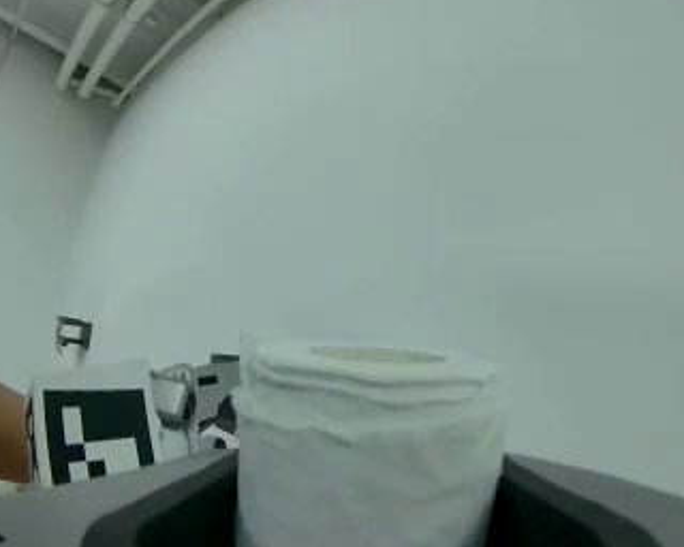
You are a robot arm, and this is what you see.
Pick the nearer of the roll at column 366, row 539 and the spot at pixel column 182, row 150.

the roll at column 366, row 539

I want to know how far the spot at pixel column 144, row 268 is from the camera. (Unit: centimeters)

85.4 cm

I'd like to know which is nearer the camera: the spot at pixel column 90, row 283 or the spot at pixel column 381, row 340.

the spot at pixel column 381, row 340

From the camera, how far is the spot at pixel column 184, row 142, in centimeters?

95.8 cm

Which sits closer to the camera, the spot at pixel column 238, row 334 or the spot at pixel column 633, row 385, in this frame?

the spot at pixel column 633, row 385

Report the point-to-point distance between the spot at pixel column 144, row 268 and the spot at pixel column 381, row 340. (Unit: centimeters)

78.3 cm

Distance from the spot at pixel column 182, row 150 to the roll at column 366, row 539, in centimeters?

111.1 cm

